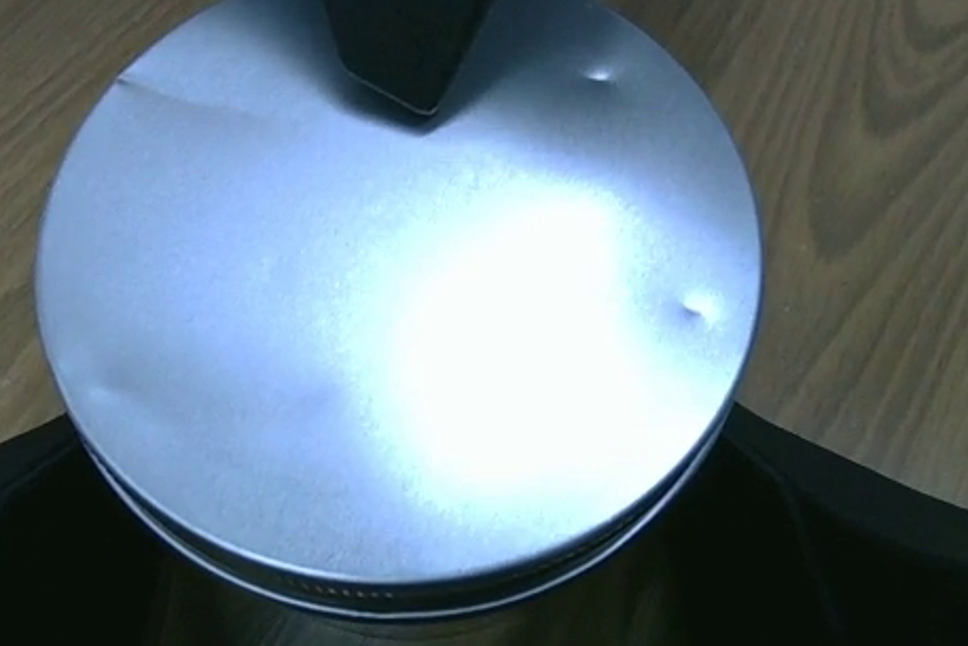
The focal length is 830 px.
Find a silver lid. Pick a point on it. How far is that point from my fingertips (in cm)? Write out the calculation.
Where the fingertips would meet: pixel (414, 377), depth ≈ 14.9 cm
Silver lid: pixel (395, 367), depth ≈ 8.5 cm
Ahead = object depth − fingertip depth = 8.5 − 14.9 = -6.4 cm
Right of the fingertips ≈ 0.1 cm
Down from the fingertips ≈ -0.9 cm
Total distance = √(ahead² + right² + down²) = √((-6.4)² + 0.1² + (-0.9)²) = 6.5 cm
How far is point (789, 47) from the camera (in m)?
0.193
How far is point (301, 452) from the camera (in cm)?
8.1
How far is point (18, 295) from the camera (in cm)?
16.3
